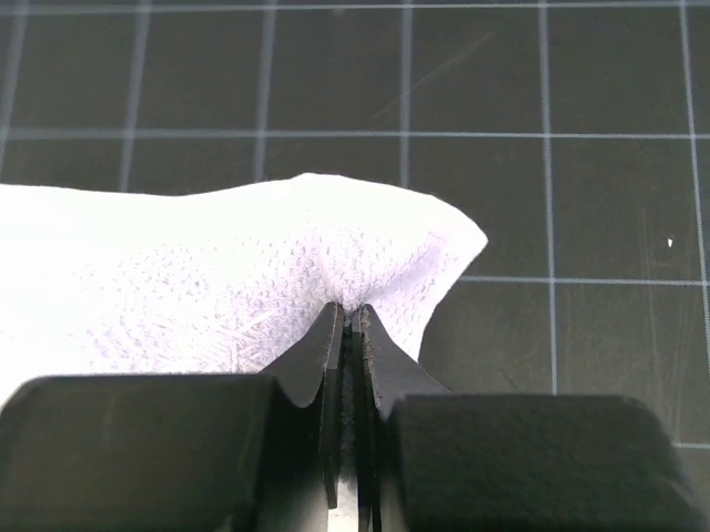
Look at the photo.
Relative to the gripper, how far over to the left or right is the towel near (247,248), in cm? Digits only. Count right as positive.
-4.0
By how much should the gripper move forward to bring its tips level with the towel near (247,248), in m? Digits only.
0.032
